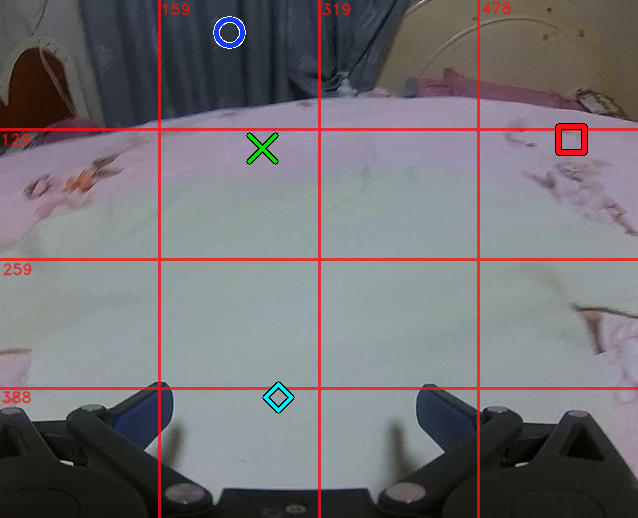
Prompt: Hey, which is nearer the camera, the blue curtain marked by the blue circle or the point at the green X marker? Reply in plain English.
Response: Pretty sure it's the point at the green X marker.

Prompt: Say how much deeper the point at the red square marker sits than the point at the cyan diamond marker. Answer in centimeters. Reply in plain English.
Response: Depth difference is 30.2 centimetres.

